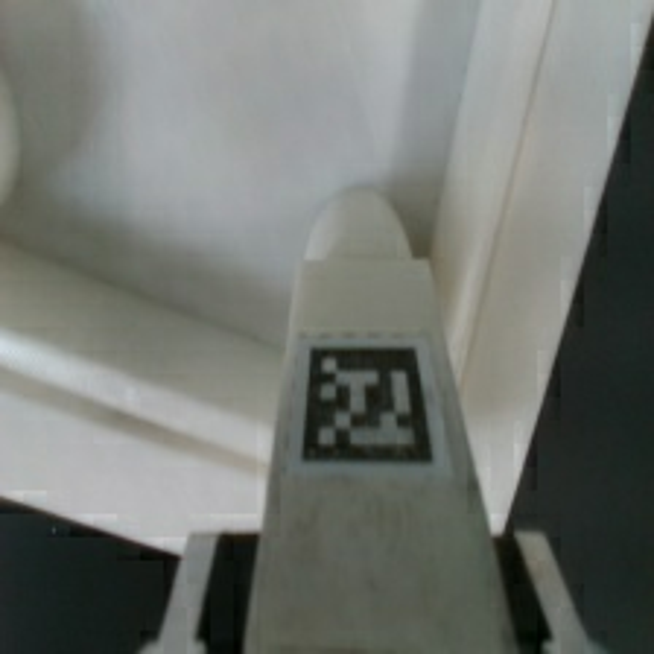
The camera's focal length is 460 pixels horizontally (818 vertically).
Looking at the surface at 226,217 and the surface at 524,185, the camera sits closer to the surface at 524,185.
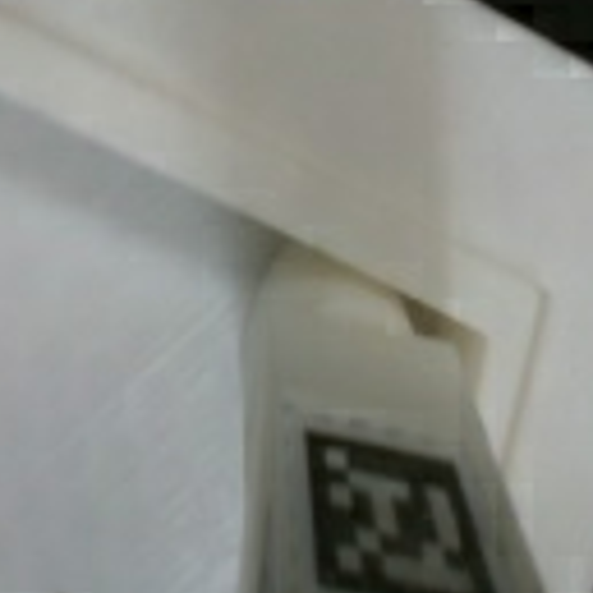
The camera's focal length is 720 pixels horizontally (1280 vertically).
Looking at the surface at 393,439 and the surface at 567,517, the camera sits closer to the surface at 393,439.
